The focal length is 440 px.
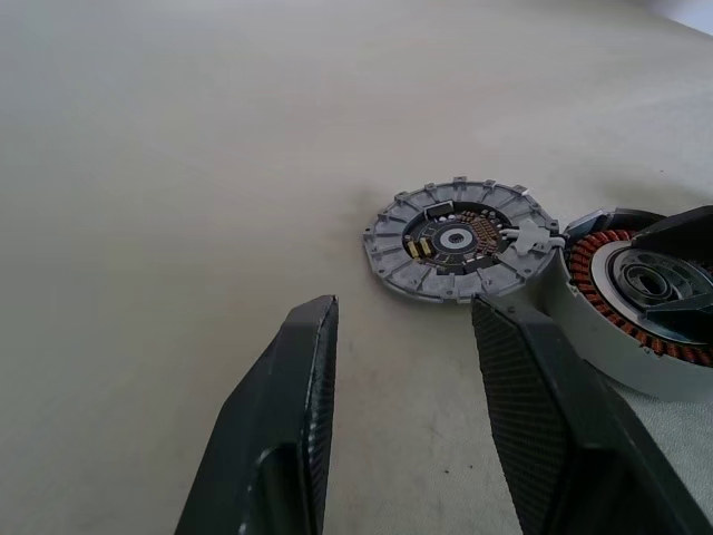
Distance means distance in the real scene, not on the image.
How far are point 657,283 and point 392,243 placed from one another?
0.373 ft

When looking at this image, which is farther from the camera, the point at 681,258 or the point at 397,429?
the point at 681,258

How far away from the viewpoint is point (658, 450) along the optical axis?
0.064 meters

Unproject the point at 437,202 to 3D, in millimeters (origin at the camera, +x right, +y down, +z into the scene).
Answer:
(41, -34, 229)

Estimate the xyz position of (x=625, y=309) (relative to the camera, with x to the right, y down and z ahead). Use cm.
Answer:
(10.6, 1.6, 17.2)

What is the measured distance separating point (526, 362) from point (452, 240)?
140mm

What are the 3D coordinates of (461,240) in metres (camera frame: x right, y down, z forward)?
(0.049, -0.013, 0.208)

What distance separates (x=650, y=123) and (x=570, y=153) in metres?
0.096

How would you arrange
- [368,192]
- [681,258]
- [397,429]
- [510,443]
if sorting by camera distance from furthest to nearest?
[368,192]
[681,258]
[397,429]
[510,443]

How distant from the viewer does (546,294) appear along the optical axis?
0.631ft

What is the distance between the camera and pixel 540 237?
190 mm

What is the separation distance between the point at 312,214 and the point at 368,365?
3.75 inches

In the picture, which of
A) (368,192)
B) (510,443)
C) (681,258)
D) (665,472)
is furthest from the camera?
(368,192)

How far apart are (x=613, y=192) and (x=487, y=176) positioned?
0.256ft

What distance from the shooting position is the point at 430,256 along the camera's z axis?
204 millimetres

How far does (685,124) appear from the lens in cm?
34.0

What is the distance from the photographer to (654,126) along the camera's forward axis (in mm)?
336

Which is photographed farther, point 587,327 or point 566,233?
point 566,233

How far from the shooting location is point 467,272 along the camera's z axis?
0.190 meters

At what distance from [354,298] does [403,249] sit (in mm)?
34

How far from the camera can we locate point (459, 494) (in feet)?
0.460

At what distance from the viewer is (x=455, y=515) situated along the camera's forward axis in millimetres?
136
